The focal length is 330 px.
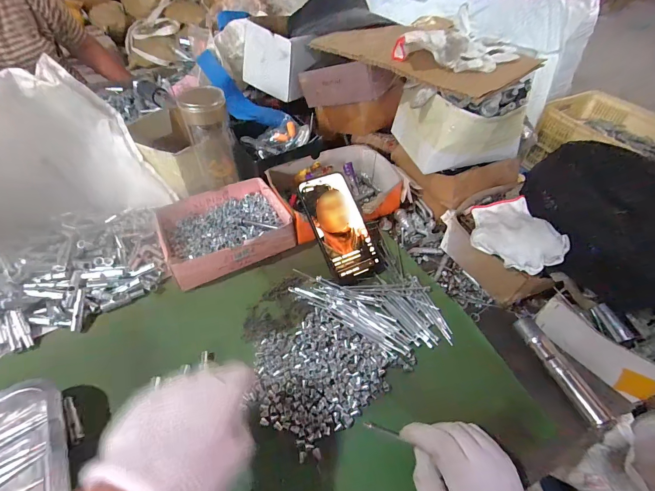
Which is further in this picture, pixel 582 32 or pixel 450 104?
pixel 582 32

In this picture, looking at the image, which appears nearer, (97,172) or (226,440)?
(226,440)

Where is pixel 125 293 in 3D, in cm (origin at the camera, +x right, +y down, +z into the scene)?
(-26.9, 6.4, 43.5)

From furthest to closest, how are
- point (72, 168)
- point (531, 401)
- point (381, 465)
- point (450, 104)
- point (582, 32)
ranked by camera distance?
point (582, 32) > point (72, 168) > point (450, 104) > point (531, 401) > point (381, 465)

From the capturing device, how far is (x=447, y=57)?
1.317 feet

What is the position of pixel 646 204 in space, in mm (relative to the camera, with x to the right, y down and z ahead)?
(342, -44, 351)

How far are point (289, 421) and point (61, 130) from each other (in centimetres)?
54.7

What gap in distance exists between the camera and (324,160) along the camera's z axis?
592mm

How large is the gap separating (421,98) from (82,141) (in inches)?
20.98

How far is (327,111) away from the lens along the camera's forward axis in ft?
1.983

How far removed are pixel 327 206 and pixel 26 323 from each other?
408 mm

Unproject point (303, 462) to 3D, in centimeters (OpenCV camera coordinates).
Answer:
(-2.3, 20.7, 31.1)

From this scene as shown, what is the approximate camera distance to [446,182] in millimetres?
472

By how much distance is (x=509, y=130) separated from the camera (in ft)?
1.385

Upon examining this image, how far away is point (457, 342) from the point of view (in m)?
0.388

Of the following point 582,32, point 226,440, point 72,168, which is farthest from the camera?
point 582,32

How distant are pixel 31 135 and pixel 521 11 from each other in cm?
140.0

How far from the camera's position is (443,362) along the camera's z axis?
14.80 inches

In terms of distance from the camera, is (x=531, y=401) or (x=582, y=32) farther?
(x=582, y=32)

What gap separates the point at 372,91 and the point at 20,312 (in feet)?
1.814

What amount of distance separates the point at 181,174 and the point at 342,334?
369 mm

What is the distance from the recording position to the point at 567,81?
4.723 feet

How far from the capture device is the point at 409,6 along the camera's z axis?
1.157m
